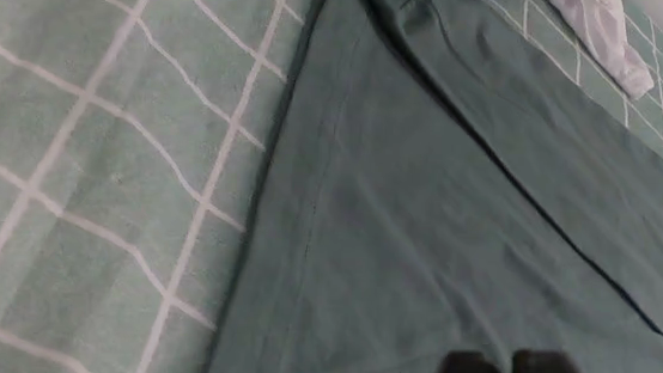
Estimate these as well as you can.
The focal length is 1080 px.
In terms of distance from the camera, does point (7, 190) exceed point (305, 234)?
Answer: No.
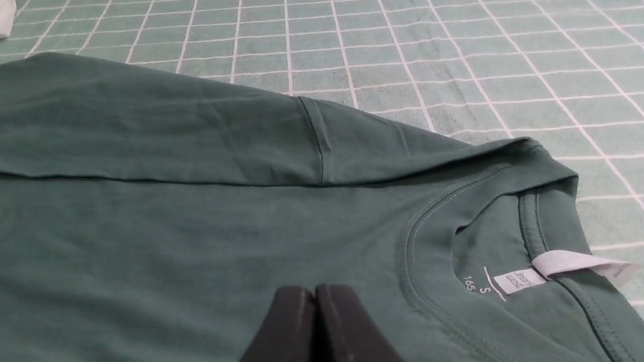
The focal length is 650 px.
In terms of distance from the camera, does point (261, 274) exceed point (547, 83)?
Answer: No.
